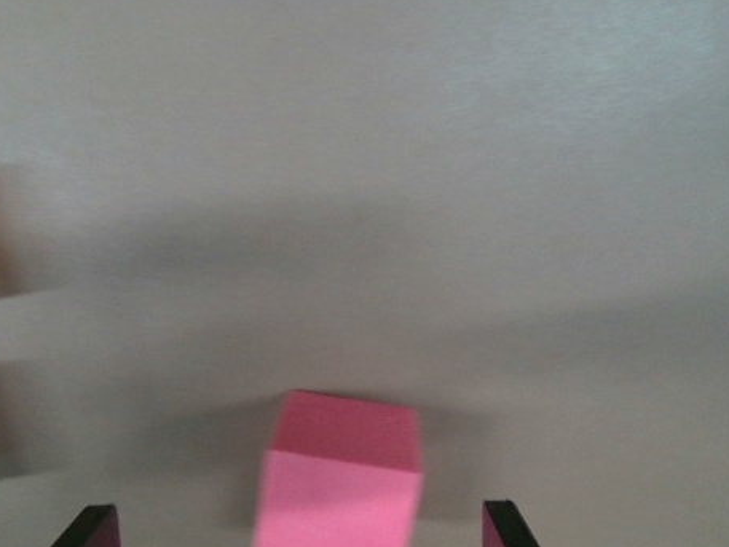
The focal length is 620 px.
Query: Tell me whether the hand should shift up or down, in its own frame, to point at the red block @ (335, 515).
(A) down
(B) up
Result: A
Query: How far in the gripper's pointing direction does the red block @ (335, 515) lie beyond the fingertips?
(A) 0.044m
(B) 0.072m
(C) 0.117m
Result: B
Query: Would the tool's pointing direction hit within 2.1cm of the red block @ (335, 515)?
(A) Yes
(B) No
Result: B
